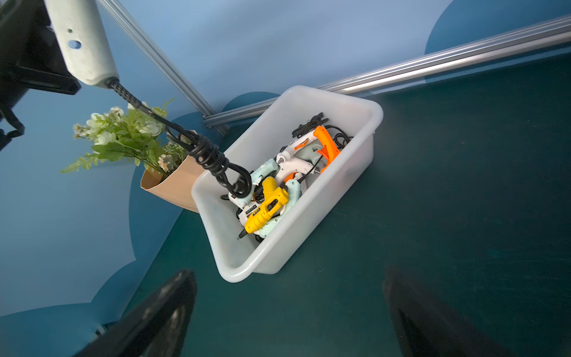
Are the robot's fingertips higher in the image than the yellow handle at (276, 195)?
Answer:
No.
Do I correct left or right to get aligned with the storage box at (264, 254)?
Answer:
It's left for the storage box at (264, 254).
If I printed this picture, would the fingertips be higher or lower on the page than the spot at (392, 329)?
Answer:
In the picture, the fingertips appear higher than the spot at (392, 329).
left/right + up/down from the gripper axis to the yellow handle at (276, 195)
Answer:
Go 2.1 centimeters to the left and 14.5 centimeters down.
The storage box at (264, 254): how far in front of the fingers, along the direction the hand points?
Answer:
Something like 16.4 centimeters.
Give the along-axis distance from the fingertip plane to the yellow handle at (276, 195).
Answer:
About 29.0 centimeters along the axis.
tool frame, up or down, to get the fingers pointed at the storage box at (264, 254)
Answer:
In the end effector's frame, the vertical direction toward the storage box at (264, 254) is down.
